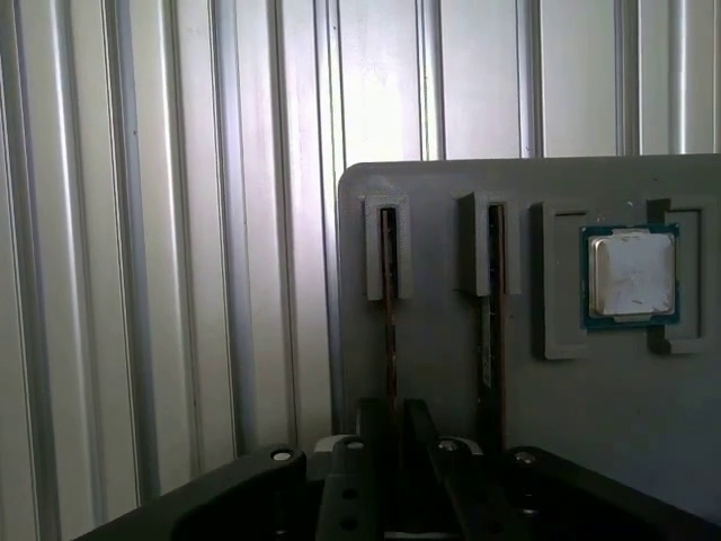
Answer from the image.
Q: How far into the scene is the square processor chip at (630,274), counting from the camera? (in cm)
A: 15.8 centimetres
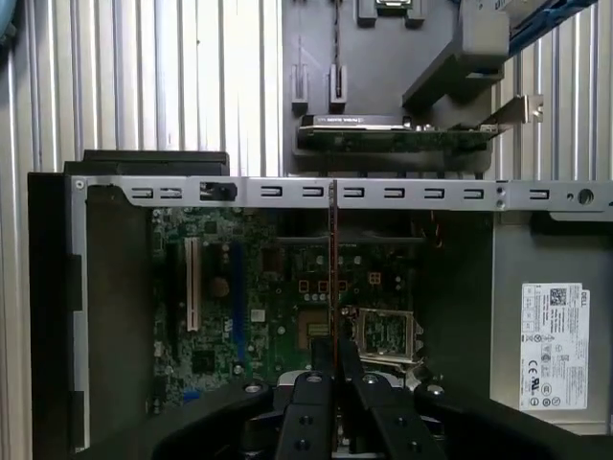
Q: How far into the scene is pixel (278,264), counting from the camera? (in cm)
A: 36.2 centimetres
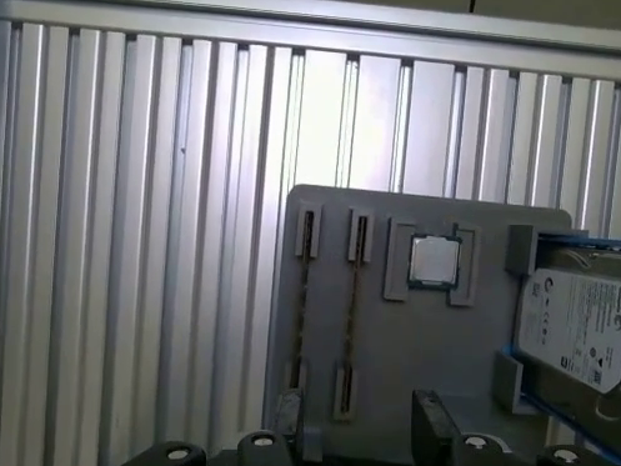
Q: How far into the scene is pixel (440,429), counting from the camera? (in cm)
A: 12.0 centimetres
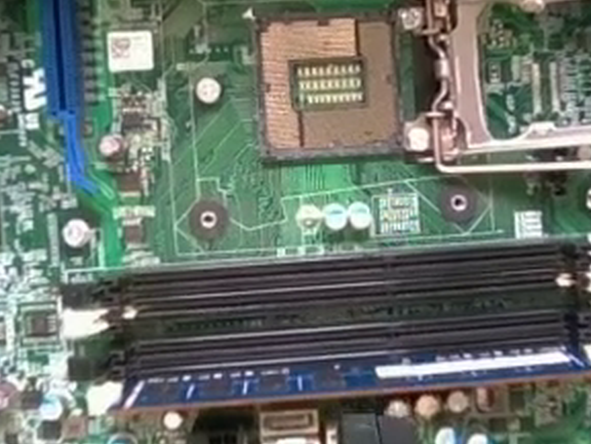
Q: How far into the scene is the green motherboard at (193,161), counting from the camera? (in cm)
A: 24.2 centimetres
